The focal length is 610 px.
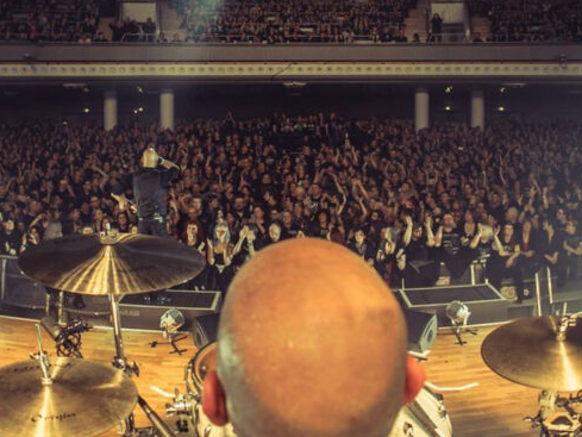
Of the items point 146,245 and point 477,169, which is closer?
point 146,245

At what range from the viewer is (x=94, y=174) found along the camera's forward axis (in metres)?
12.7

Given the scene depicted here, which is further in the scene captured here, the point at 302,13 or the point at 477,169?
the point at 302,13

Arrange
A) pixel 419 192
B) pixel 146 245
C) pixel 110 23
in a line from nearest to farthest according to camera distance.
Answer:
1. pixel 146 245
2. pixel 419 192
3. pixel 110 23

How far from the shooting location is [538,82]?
17527mm

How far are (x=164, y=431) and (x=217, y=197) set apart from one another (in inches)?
272

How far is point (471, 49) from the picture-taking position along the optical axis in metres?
17.4

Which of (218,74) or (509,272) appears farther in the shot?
(218,74)

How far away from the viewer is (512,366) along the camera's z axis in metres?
3.19

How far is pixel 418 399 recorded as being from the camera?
445 cm

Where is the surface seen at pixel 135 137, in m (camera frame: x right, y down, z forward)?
(-4.05, -2.14, 16.17)

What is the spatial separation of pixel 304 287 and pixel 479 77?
1780 cm

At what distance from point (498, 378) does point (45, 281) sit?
4.73 metres

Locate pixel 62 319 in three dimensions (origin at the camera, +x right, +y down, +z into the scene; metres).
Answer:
(-2.86, 1.25, 7.99)

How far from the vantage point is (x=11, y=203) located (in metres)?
10.1

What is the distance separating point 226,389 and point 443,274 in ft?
25.5

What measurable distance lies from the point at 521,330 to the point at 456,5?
20.9 m

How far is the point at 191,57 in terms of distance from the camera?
57.2 feet

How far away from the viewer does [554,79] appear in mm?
17044

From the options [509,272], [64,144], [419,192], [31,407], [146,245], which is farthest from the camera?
[64,144]

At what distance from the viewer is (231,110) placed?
2213cm

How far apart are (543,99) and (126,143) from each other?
14695mm

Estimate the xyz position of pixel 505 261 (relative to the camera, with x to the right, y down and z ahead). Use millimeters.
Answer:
(2839, 556, 8045)
